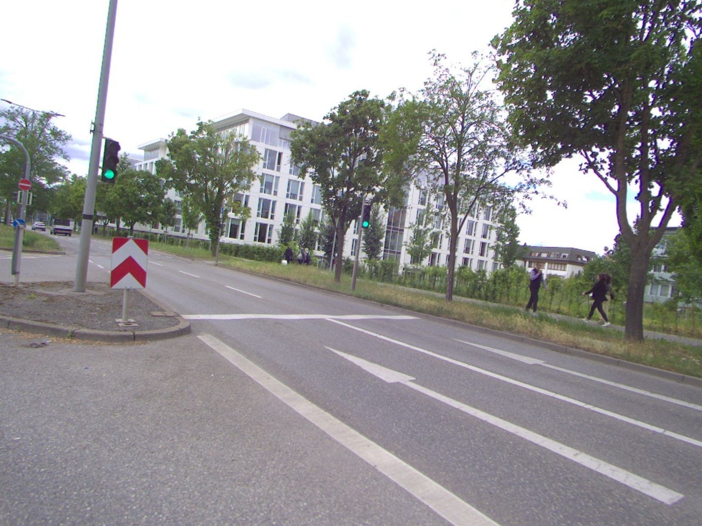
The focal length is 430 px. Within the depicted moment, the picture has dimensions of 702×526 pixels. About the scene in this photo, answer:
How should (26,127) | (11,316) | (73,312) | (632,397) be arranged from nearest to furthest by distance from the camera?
(632,397) → (11,316) → (73,312) → (26,127)

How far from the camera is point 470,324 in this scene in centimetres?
1088

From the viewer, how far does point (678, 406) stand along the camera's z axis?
548cm

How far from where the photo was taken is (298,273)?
23961 mm

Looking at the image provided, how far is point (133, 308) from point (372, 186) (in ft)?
47.2

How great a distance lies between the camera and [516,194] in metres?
14.3

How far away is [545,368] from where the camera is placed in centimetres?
704

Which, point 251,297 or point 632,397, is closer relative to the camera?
point 632,397

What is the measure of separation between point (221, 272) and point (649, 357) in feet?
64.6

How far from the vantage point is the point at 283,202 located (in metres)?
66.2

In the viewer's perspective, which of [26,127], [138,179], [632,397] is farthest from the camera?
[138,179]

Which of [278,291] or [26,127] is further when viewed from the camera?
[26,127]

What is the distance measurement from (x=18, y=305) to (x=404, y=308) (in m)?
8.99

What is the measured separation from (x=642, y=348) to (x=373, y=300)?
7.73 m

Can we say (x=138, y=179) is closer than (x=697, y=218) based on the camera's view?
No

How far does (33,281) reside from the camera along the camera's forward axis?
1186 cm

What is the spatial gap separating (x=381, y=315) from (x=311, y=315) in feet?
7.81

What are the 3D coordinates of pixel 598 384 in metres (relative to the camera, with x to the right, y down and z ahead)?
(3.73, 1.76, 6.31)

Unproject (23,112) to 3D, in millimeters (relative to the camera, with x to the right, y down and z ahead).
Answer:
(-29393, -13007, 40758)

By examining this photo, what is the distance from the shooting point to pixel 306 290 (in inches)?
696

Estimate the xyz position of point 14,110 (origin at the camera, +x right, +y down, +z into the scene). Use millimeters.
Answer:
(-29951, -13106, 40473)

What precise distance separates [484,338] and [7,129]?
47.6m

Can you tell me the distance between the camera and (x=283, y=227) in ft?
199
